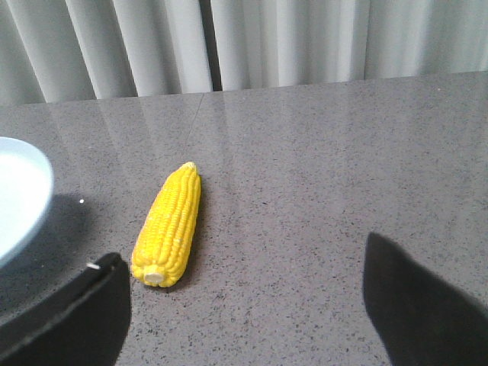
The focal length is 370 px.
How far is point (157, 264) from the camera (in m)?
0.326
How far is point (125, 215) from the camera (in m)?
0.442
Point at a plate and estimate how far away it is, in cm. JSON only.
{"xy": [26, 169], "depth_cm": 42.8}
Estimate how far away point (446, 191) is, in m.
0.425
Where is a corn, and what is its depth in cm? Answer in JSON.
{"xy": [162, 249], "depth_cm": 32.9}
